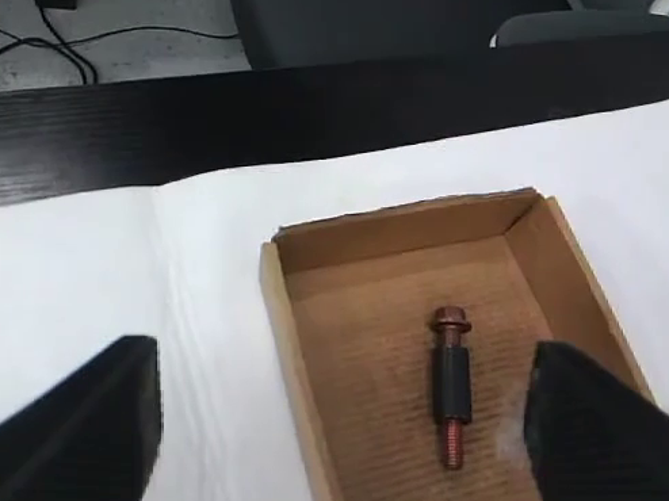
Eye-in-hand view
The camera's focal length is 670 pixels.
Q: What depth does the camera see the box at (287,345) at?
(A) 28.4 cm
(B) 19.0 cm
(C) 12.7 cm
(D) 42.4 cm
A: A
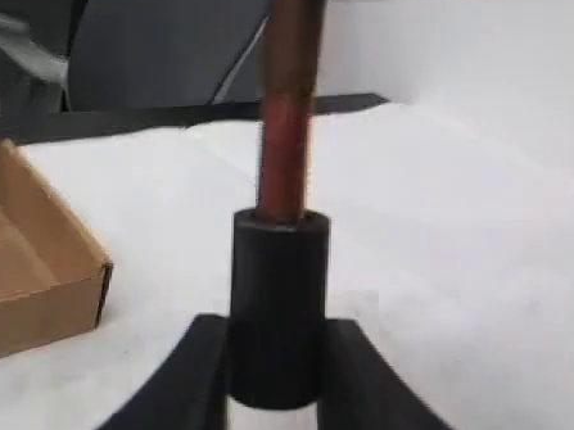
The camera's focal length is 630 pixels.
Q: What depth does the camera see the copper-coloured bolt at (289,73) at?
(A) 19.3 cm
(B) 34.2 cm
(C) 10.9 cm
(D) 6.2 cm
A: C
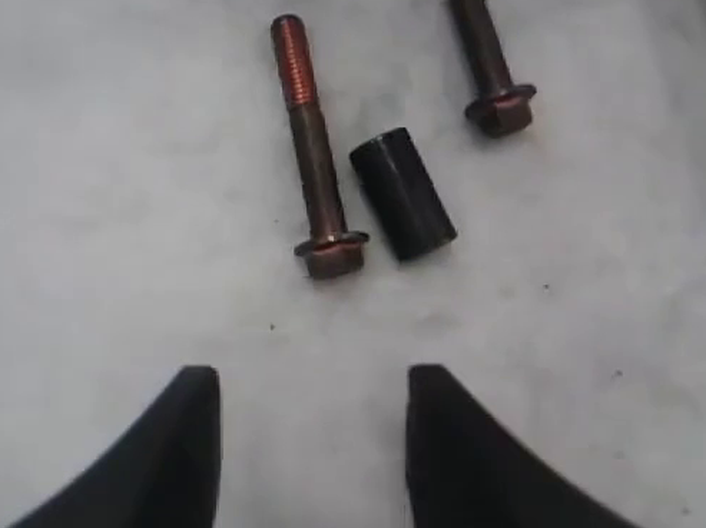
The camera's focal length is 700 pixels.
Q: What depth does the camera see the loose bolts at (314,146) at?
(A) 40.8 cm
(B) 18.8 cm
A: B
